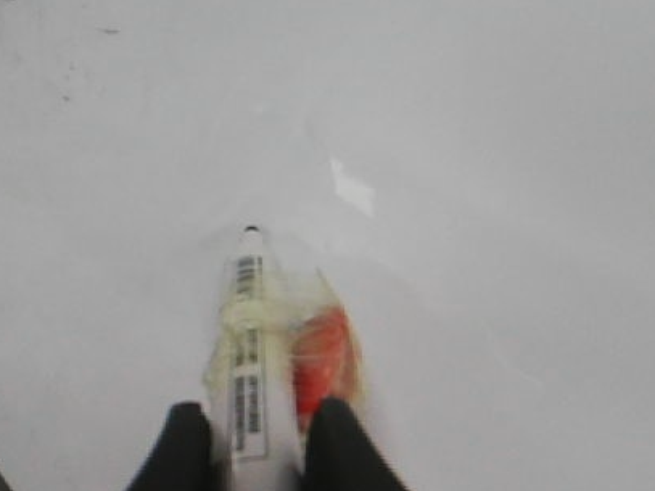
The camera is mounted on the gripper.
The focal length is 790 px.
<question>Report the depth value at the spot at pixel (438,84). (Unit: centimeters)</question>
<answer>About 20.3 cm</answer>
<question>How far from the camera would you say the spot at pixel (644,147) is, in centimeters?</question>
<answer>About 17.9 cm</answer>
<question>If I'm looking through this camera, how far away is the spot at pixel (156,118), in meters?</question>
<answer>About 0.246 m</answer>
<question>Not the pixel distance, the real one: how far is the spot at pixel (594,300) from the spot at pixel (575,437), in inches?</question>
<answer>About 1.2 in</answer>
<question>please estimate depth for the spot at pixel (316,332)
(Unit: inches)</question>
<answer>About 6.1 in</answer>
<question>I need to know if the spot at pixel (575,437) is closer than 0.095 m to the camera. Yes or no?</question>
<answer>No</answer>
